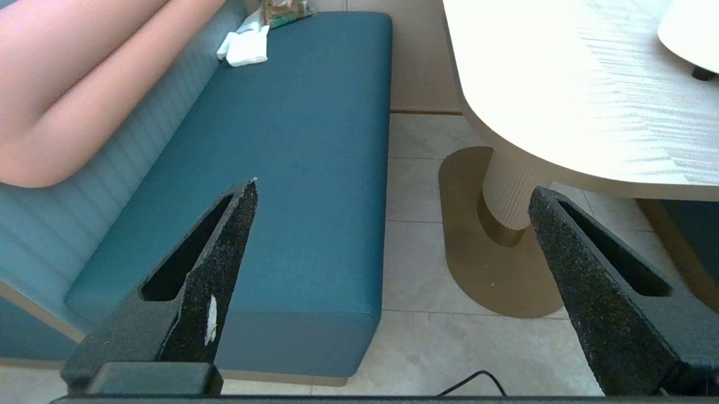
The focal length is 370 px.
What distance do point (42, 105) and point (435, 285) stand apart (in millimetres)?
941

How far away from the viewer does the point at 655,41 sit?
1.664 feet

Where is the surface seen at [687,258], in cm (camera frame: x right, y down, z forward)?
(98.9, 15.7, 108.4)

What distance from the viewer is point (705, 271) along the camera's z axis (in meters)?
1.022

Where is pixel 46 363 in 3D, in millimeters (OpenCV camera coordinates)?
(-788, 395, 909)

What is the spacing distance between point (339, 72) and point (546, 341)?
0.911 m

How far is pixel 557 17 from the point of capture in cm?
57.2

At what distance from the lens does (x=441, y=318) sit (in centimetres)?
99.6

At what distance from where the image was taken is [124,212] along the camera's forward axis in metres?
0.688

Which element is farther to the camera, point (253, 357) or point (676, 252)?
point (676, 252)

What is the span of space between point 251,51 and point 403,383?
3.275 feet

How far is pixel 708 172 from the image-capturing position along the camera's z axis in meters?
0.344

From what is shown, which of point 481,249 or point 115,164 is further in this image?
point 481,249

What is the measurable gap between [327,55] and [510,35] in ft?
2.118

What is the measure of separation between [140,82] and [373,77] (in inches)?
21.80

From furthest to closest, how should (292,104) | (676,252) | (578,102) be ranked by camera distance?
(676,252) > (292,104) > (578,102)

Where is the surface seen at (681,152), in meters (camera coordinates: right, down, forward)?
(0.324, -0.055, 0.363)

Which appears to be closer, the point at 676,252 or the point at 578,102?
the point at 578,102

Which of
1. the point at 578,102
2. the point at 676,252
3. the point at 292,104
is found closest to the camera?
the point at 578,102

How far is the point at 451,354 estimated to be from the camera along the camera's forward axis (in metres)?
0.935

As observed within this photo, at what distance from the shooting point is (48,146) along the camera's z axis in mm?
509

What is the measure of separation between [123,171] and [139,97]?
144 millimetres

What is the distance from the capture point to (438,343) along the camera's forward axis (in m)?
0.952
